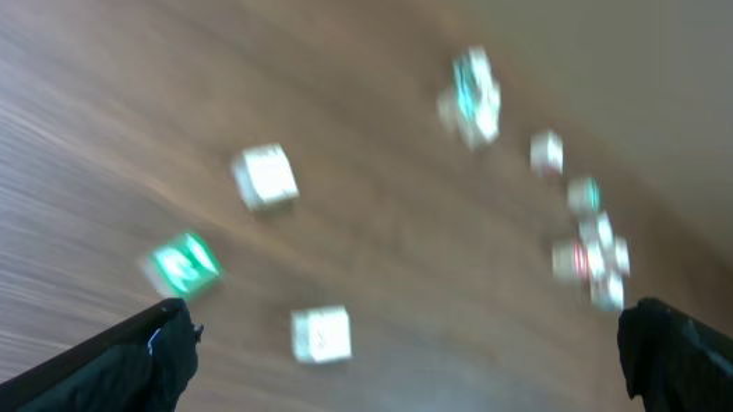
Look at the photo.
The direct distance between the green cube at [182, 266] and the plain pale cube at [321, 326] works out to 0.100 m.
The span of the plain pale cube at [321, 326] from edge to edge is 0.039 m.
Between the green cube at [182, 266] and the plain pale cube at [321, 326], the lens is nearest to the green cube.
